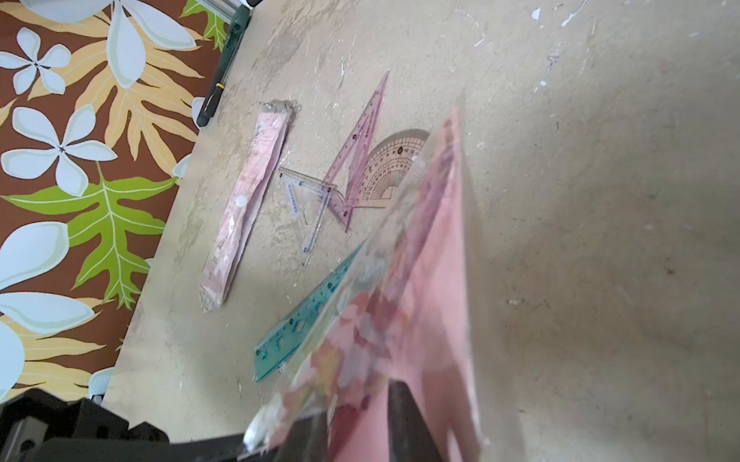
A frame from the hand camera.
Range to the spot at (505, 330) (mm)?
184 mm
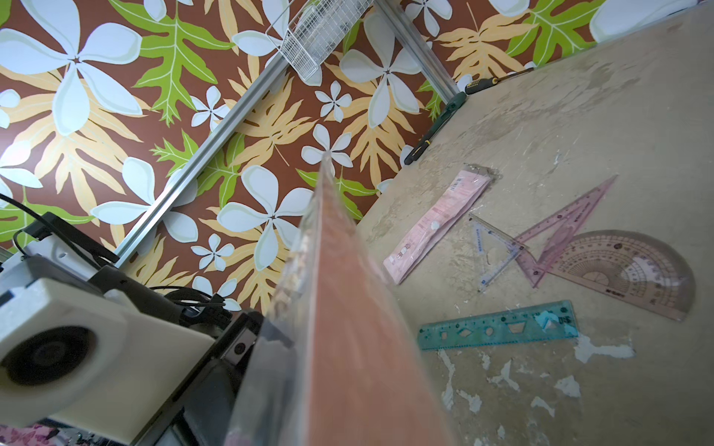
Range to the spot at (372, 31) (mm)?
682 mm
